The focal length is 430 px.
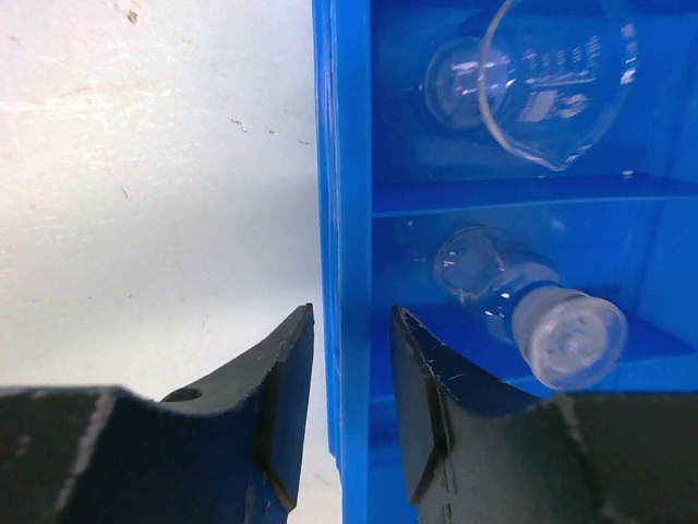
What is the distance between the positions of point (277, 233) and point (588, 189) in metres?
0.156

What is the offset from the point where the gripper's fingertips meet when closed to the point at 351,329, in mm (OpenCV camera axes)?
(0, 6, 1)

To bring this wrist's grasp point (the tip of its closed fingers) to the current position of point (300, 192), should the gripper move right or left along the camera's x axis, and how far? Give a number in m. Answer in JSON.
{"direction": "left", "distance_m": 0.025}

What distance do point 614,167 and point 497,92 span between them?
8.7 centimetres

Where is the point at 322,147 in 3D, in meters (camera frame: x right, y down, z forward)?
(-0.015, -0.055, 0.200)

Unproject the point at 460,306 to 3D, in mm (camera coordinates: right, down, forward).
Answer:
(60, 23, 240)

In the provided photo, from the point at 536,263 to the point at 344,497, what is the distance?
0.136 metres

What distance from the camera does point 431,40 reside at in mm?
198

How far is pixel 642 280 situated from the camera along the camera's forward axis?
24.5 cm

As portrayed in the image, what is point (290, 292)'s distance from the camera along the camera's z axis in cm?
22.9

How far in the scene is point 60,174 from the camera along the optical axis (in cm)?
19.0

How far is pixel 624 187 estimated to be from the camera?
8.42 inches

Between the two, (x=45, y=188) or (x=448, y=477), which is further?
(x=45, y=188)

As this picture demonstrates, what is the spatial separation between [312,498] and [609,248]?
0.804 feet

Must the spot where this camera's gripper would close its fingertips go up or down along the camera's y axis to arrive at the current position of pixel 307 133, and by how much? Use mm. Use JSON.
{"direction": "up", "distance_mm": 79}

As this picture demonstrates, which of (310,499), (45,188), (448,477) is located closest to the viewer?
(448,477)

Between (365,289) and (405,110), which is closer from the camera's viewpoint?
(365,289)

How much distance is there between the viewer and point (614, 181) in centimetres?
22.3

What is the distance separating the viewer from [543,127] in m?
0.215

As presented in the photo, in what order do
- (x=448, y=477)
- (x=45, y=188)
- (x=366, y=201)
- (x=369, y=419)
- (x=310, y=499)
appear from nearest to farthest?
(x=448, y=477) → (x=366, y=201) → (x=369, y=419) → (x=45, y=188) → (x=310, y=499)

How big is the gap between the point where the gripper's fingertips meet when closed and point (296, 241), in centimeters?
8.2

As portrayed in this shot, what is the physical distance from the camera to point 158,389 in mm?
234

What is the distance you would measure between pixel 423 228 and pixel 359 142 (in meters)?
0.109

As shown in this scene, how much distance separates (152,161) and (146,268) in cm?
5.3

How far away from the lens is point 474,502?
2.32 inches

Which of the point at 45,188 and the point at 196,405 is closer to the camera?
the point at 196,405

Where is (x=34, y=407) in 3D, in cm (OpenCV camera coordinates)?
(-2.5, 1.1, 3.3)
